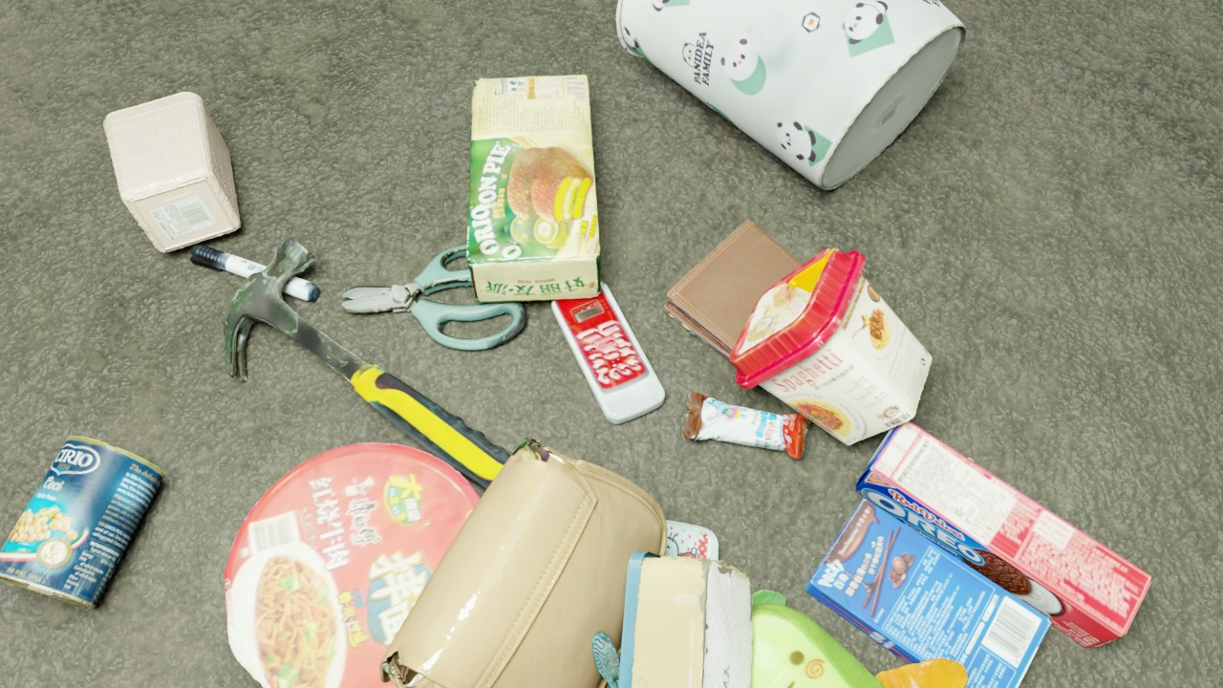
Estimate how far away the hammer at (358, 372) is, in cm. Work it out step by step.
Edges: (267, 267), (486, 488)
True size across the line of sight ~ 26.0 cm
Size in pixels = sqrt((486 - 267)**2 + (488 - 267)**2) = 311 px
Focal length ~ 880 px
Distance from the camera = focal length * true size / size in pixels = 880 * 26.0 / 311 = 73.6 cm
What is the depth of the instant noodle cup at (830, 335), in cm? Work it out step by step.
Edges: (775, 282), (879, 434)
True size across the line of sight ~ 14.7 cm
Size in pixels = sqrt((879 - 775)**2 + (434 - 282)**2) = 184 px
Distance from the camera = focal length * true size / size in pixels = 880 * 14.7 / 184 = 70.3 cm
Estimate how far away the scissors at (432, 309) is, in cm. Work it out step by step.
Edges: (342, 295), (526, 322)
True size across the line of sight ~ 16.7 cm
Size in pixels = sqrt((526 - 342)**2 + (322 - 295)**2) = 186 px
Distance from the camera = focal length * true size / size in pixels = 880 * 16.7 / 186 = 79.0 cm
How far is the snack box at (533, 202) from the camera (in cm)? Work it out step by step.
Edges: (526, 77), (535, 301)
True size across the line of sight ~ 20.9 cm
Size in pixels = sqrt((535 - 526)**2 + (301 - 77)**2) = 224 px
Distance from the camera = focal length * true size / size in pixels = 880 * 20.9 / 224 = 82.1 cm
